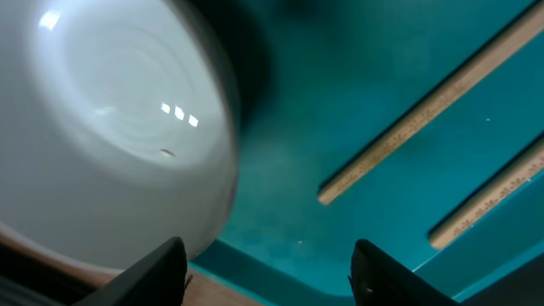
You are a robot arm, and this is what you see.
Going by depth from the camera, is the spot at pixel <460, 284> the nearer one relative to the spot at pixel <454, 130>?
no
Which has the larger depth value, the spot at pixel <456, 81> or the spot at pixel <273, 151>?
spot at pixel <273, 151>
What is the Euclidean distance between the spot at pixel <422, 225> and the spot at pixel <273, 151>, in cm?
7.9
